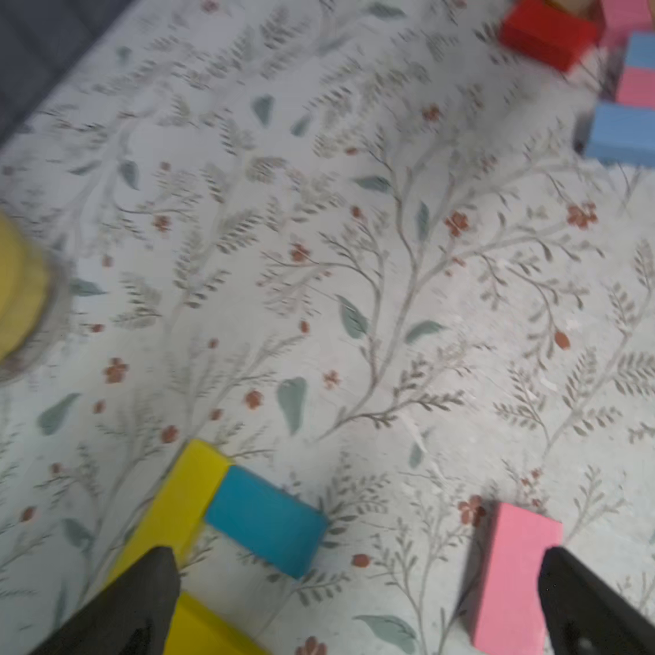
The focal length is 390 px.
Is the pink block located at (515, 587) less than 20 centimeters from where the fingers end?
yes

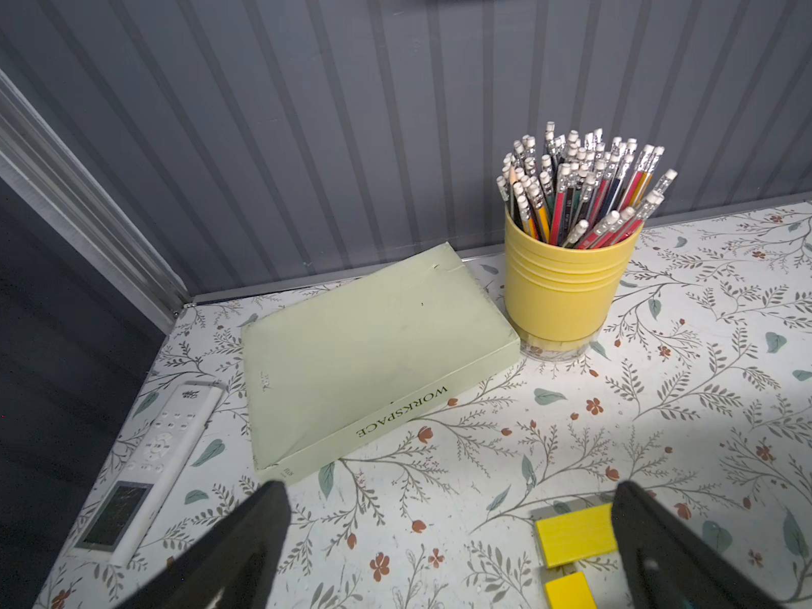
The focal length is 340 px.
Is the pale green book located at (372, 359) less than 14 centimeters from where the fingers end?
no

